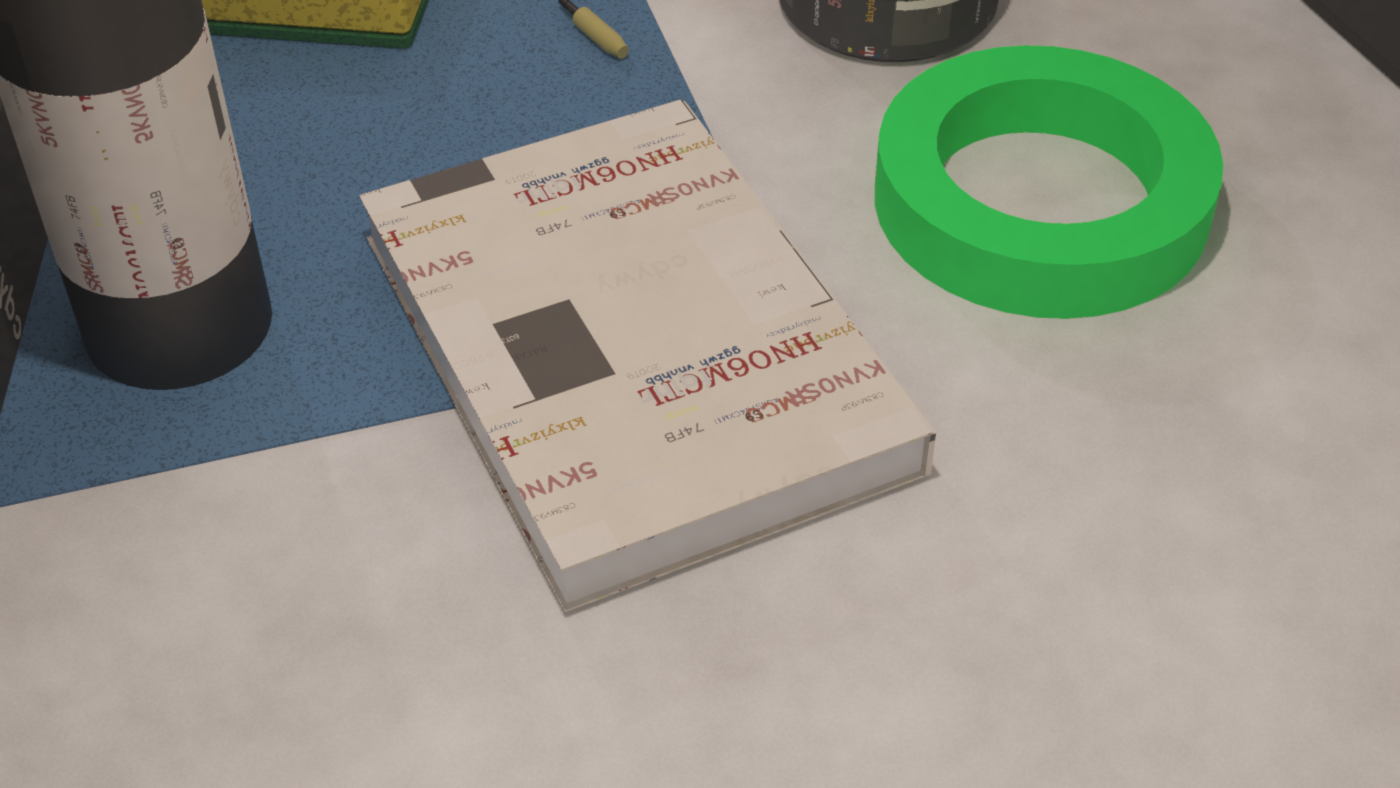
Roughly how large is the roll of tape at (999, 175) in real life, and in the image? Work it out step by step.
Actual span ≈ 11.1 cm
Edges: (877, 158), (1215, 206)
Span in the image = √((1215 - 877)² + (206 - 158)²) = 341 px
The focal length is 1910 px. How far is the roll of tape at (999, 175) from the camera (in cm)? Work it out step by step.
Depth = focal length × actual span / span in the image = 1910 × 11.1 / 341 = 62.2 cm
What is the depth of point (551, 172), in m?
0.638
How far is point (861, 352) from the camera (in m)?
0.580
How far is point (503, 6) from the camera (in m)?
0.737
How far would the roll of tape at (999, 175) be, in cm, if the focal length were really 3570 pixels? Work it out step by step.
Depth = focal length × actual span / span in the image = 3570 × 11.1 / 341 = 116.2 cm
